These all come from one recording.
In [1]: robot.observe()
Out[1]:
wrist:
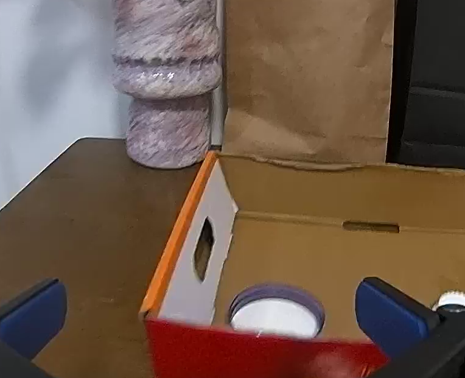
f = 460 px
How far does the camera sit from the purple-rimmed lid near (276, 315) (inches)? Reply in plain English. Estimated at 12.8 in.
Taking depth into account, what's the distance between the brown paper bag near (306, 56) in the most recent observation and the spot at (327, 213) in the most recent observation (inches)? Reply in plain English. Somewhere around 7.6 in.
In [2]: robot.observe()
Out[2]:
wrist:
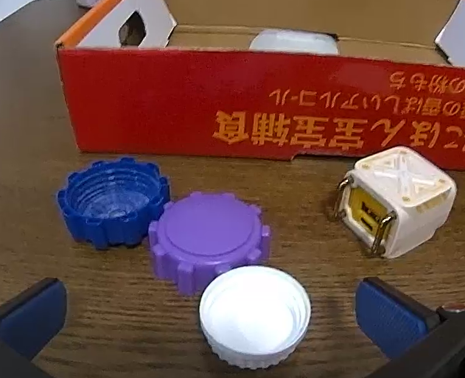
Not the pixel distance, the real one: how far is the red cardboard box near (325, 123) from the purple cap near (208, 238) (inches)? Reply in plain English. Around 4.0 in, point to point.
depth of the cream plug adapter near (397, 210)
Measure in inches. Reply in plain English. I'd say 7.4 in.
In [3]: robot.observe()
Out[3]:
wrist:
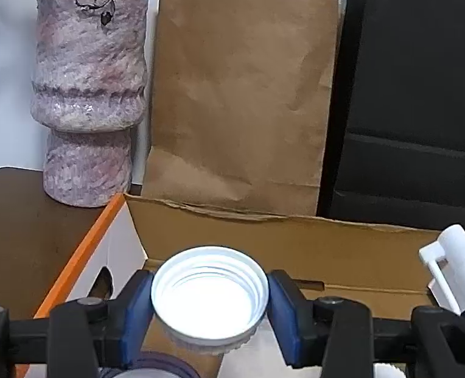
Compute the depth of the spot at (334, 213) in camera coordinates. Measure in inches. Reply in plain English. The spot at (334, 213) sits about 19.3 in away.
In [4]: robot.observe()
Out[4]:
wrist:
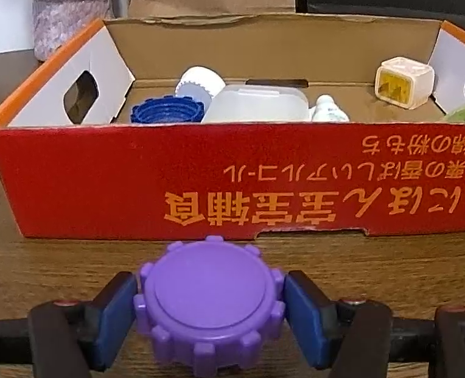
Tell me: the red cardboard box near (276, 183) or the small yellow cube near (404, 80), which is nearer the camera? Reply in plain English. That's the red cardboard box.
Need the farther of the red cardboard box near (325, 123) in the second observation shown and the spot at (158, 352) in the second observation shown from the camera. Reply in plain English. The red cardboard box near (325, 123) in the second observation shown is further.
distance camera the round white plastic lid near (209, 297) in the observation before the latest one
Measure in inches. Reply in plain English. Around 5.7 in.
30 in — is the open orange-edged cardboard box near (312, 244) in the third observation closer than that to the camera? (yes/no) Yes.
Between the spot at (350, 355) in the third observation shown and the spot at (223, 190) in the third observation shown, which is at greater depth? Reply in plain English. Farther: the spot at (223, 190) in the third observation shown
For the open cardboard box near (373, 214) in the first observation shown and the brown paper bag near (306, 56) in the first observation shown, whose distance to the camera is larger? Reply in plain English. Farther: the brown paper bag
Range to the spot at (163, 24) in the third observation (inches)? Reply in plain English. 19.8 in from the camera.
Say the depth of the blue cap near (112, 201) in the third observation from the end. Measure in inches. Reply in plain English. Depth: 8.7 in.
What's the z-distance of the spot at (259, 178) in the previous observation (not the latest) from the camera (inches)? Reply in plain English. Looks like 20.3 in.
